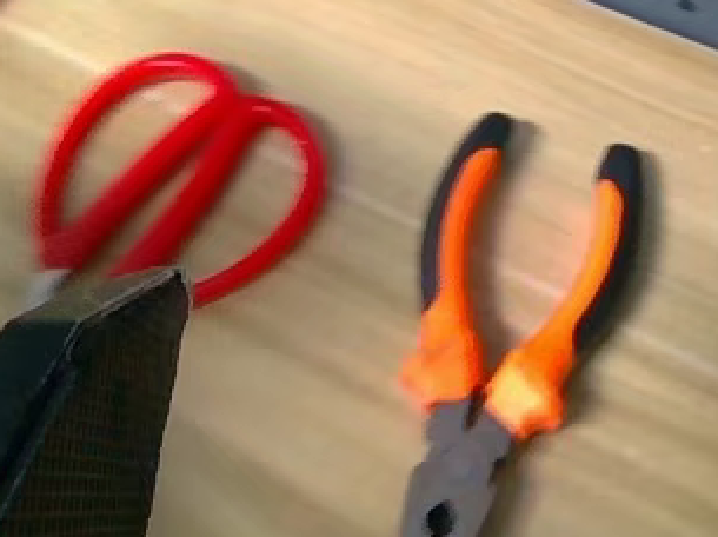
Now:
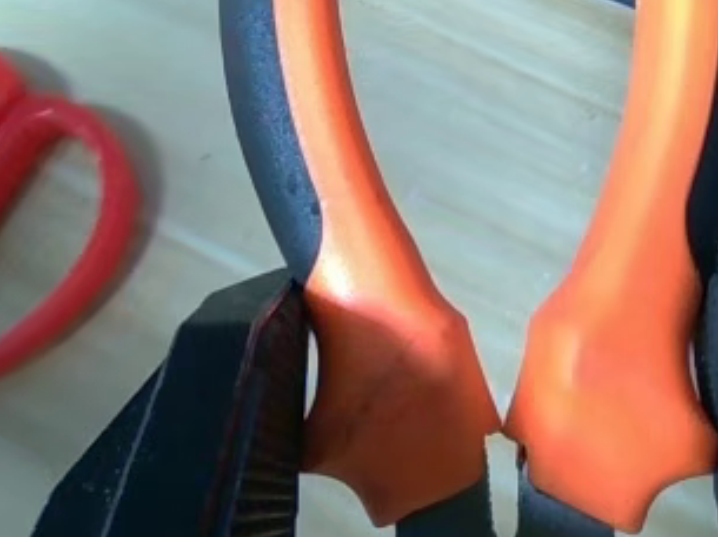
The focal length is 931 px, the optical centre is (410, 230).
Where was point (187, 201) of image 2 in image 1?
[357, 172]
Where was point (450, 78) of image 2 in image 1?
[545, 87]
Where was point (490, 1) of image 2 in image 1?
[574, 30]
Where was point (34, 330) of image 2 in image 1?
[256, 259]
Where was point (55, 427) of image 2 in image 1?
[272, 326]
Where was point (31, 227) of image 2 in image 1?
[246, 190]
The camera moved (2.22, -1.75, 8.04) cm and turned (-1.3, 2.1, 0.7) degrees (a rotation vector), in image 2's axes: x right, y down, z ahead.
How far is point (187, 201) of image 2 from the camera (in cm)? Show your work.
Same point in image 1: (357, 172)
Lens distortion: small
Without the rotation = (357, 172) rotated by (1.3, -2.1, -0.7) degrees = (322, 151)
Disparity in x = 322 - 187 = 135 px
Pixels from centre = 322 - 410 = -88 px
Depth = (focal length * move right - pixels from centre * move ahead) / disparity = (931 * 2.22 - (-88) * 8.04) / 135 = (2066.82 - (-707.52)) / 135 = 2774.34 / 135 = 20.6 cm
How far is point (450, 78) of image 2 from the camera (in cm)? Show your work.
Same point in image 1: (545, 87)
Lens distortion: small
Without the rotation = (545, 87) rotated by (1.3, -2.1, -0.7) degrees = (509, 65)
Disparity in x = 509 - 450 = 59 px
Pixels from centre = 509 - 410 = 99 px
Depth = (focal length * move right - pixels from centre * move ahead) / disparity = (931 * 2.22 - 99 * 8.04) / 59 = (2066.82 - 795.96) / 59 = 1270.86 / 59 = 21.5 cm
